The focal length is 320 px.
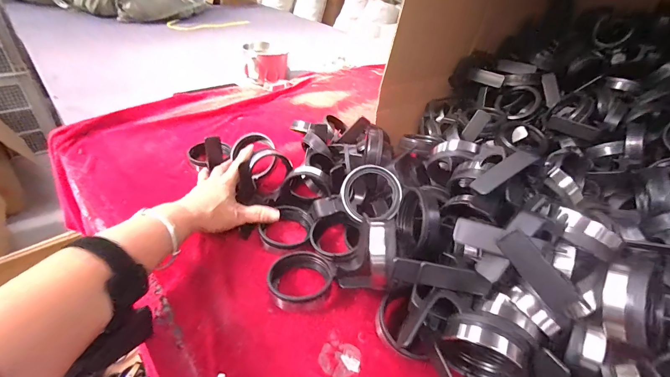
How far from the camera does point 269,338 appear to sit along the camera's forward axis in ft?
1.049

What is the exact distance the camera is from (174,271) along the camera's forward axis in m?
0.370

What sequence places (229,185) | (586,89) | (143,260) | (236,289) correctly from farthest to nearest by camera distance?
(586,89), (229,185), (236,289), (143,260)

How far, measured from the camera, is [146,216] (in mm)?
317

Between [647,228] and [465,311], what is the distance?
0.274 m

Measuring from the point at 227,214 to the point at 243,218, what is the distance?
2.3 cm

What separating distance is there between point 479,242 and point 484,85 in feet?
1.350

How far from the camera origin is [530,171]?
307 mm

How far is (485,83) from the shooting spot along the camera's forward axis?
57.6cm

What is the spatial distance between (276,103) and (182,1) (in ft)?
3.168

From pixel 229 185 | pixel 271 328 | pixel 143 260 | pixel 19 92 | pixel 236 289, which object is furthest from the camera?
pixel 19 92

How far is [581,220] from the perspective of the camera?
11.20 inches

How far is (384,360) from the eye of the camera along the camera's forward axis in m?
0.311

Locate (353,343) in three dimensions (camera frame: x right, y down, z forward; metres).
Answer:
(0.018, 0.157, 0.323)

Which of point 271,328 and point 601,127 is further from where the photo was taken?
point 601,127

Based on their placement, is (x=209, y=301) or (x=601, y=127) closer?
(x=209, y=301)

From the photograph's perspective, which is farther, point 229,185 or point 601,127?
point 601,127

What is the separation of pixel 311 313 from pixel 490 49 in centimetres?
62.3

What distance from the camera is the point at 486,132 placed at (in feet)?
1.586

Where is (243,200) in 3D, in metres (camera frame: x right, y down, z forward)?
(-0.122, 0.016, 0.425)

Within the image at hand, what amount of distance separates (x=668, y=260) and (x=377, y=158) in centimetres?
34.4

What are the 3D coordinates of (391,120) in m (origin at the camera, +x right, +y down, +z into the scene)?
(0.101, -0.122, 0.570)

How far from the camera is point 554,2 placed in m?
0.656
